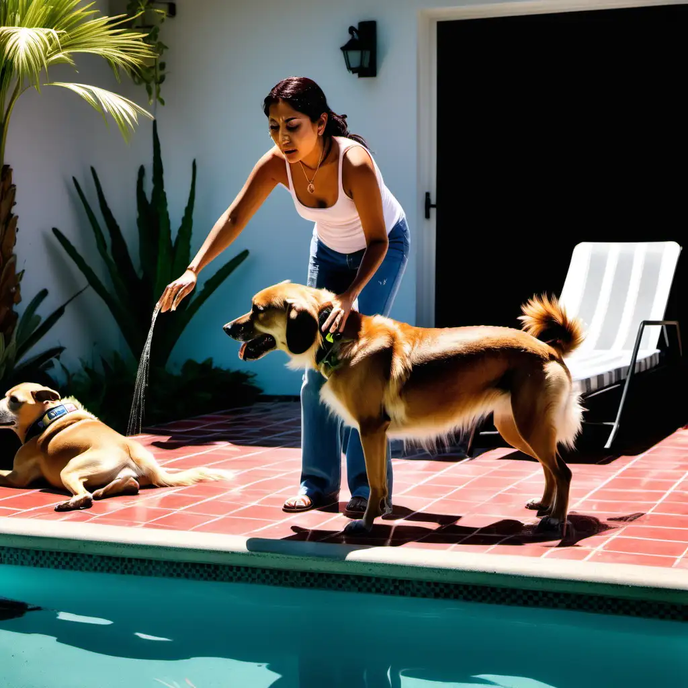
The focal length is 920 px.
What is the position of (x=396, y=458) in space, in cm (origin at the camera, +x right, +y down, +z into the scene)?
(32, 70, 561)

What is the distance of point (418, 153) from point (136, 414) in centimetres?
316

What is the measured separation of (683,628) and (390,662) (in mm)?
938

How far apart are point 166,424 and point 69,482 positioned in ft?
8.13

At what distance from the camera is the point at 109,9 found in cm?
833

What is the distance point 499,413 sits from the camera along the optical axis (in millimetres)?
3959

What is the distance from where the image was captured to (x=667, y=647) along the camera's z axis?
2.90 meters

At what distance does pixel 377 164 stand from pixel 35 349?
3.17 meters

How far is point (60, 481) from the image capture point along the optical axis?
4.60 m

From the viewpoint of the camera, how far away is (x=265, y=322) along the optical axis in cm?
364

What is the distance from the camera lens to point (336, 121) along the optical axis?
12.8 ft

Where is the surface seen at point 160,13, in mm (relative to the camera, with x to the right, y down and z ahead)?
(-1523, -2753, 7656)

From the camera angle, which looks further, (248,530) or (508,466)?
(508,466)

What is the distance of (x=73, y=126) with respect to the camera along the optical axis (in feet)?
25.4

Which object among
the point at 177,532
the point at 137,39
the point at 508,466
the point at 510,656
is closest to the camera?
the point at 510,656

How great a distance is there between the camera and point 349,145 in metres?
3.81

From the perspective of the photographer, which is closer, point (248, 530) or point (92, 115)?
point (248, 530)

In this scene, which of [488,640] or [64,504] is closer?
[488,640]

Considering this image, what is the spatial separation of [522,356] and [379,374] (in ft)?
1.88

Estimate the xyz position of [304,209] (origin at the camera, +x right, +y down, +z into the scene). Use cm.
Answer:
(-17, -58, 394)

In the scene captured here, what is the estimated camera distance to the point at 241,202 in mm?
4012

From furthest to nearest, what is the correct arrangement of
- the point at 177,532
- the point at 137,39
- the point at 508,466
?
the point at 137,39, the point at 508,466, the point at 177,532

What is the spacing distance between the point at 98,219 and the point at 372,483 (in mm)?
5208
